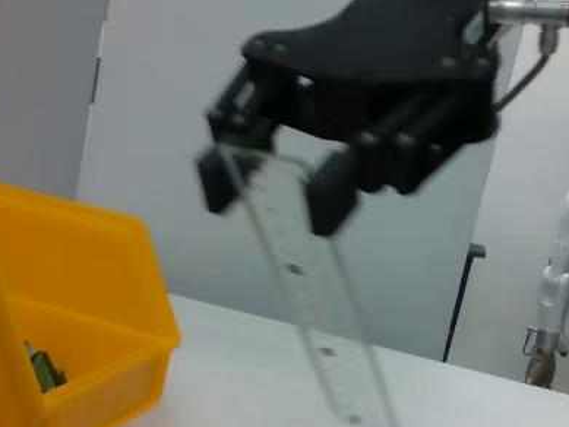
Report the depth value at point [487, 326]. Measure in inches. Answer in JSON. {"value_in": 105.1}
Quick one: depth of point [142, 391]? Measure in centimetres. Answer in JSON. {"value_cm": 46.0}
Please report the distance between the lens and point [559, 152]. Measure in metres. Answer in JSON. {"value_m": 2.588}
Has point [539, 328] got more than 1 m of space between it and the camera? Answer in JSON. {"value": true}
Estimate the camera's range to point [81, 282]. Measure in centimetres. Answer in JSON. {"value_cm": 49.2}
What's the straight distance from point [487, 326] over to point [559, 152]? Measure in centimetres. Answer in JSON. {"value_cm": 54.6}
